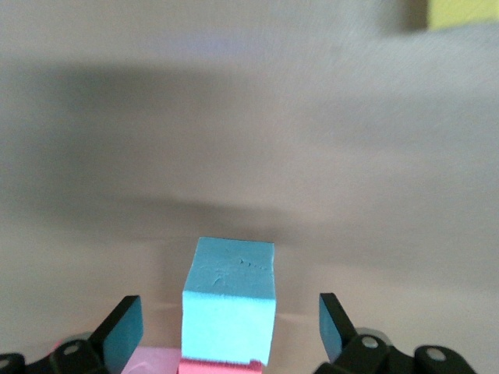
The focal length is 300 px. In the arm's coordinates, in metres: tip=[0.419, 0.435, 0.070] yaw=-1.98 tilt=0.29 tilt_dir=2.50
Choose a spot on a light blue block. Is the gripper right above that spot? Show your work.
Light blue block: at (229, 290)
Where the gripper would land: (242, 230)
Gap right in the picture ≈ -0.004 m
Gap up in the picture ≈ -0.011 m
Picture right, in the arm's axes = (cos(yaw), sin(yaw)) = (cos(-1.98), sin(-1.98)) = (-0.398, -0.917)
Picture up, in the arm's axes = (-sin(yaw), cos(yaw)) = (0.917, -0.398)
Move = gap right × picture right + gap up × picture up = -0.004 × (-0.398, -0.917) + (-0.011) × (0.917, -0.398) = (-0.008, 0.008) m
Target = tip + move = (0.419, 0.435) + (-0.008, 0.008) = (0.411, 0.443) m
Length of the move = √((-0.008)² + 0.008²) = 0.011 m
Lined up (within 0.02 m)? 0.011 < 0.02, so yes
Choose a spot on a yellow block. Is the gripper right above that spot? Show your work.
Yellow block: at (446, 13)
Where the gripper would land: (242, 230)
Gap right in the picture ≈ 0.117 m
Gap up in the picture ≈ 0.143 m
Picture right, in the arm's axes = (cos(yaw), sin(yaw)) = (cos(-1.98), sin(-1.98)) = (-0.398, -0.917)
Picture up, in the arm's axes = (-sin(yaw), cos(yaw)) = (0.917, -0.398)
Move = gap right × picture right + gap up × picture up = 0.117 × (-0.398, -0.917) + 0.143 × (0.917, -0.398) = (0.085, -0.164) m
Target = tip + move = (0.419, 0.435) + (0.085, -0.164) = (0.504, 0.271) m
Length of the move = √(0.085² + (-0.164)²) = 0.185 m
Lined up (within 0.02 m)? 0.185 ≥ 0.02, so no
